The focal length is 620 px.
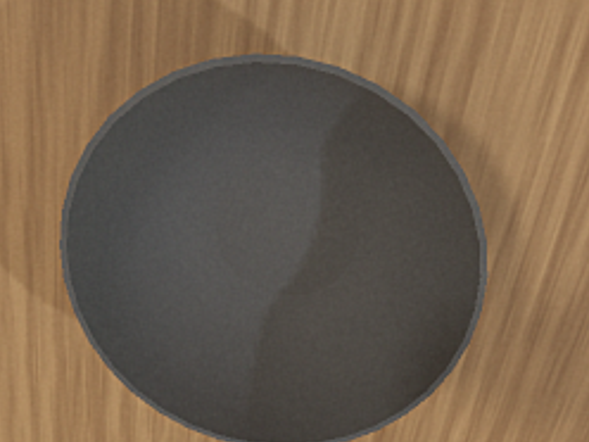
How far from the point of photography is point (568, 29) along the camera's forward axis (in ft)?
0.926

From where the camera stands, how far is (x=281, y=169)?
12.36 inches

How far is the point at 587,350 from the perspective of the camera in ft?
1.091

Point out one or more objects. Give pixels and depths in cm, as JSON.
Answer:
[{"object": "bowl", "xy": [274, 253], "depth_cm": 32.9}]

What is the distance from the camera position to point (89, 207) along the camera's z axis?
281 millimetres

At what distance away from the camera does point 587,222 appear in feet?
1.015
